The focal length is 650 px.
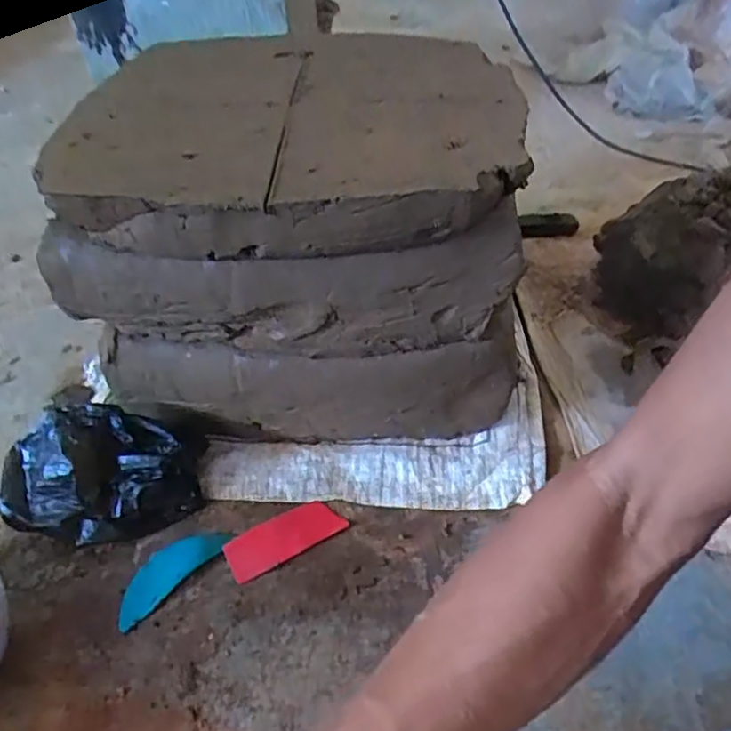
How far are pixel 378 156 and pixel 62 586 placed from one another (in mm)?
471

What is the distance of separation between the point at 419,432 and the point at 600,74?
3.280ft

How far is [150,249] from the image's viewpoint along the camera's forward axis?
0.528 metres

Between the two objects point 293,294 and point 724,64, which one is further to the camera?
point 724,64

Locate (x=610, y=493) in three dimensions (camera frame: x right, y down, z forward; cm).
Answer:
(12.3, 6.4, 32.7)

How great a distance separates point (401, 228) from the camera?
1.562 feet

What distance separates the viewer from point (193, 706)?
49.5cm

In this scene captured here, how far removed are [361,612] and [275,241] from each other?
31.0 centimetres

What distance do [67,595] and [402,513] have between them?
0.307 m

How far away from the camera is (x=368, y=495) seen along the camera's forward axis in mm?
624

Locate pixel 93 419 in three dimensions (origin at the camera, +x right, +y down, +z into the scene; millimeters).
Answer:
(-255, 51, 612)

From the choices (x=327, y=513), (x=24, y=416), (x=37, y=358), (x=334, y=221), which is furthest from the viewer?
(x=37, y=358)

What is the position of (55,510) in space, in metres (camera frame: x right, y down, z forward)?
(-0.284, 0.133, 0.597)

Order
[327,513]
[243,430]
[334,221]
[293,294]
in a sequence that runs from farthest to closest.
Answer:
[243,430]
[327,513]
[293,294]
[334,221]

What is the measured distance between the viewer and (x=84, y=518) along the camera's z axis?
598 mm

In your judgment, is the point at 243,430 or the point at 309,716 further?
the point at 243,430

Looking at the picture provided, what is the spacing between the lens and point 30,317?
34.96 inches

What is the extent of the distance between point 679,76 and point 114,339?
1.218 m

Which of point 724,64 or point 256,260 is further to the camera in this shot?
point 724,64

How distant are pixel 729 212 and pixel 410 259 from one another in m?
0.395

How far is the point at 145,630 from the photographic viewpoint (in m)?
0.544

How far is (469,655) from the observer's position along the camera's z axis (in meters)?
0.305

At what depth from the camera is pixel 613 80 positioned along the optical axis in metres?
1.236
